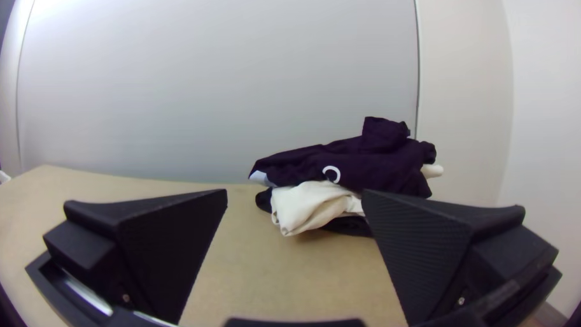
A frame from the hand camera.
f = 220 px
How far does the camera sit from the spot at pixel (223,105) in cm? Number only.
56.5
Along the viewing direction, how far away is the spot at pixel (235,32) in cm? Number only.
51.4
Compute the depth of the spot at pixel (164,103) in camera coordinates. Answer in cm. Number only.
53.2
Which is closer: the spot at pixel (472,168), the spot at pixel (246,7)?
spot at pixel (246,7)
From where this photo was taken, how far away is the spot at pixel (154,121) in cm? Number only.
53.9
